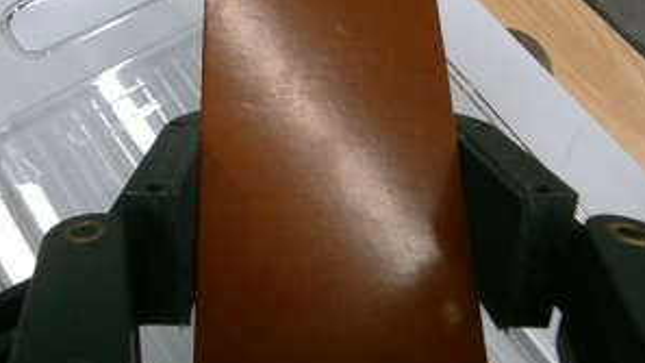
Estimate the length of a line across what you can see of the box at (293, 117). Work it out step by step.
Physical size ~ 4.6 cm
Opposite edges: (203, 117), (452, 117)
Size in pixels = 452 - 203 = 249 px
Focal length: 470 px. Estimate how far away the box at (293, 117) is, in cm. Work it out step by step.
Depth = focal length * physical size / size in pixels = 470 * 4.6 / 249 = 8.7 cm
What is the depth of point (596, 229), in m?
0.066
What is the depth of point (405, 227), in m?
0.083
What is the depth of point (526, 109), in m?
0.257
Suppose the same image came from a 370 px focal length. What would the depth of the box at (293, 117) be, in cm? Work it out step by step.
Depth = focal length * physical size / size in pixels = 370 * 4.6 / 249 = 6.8 cm
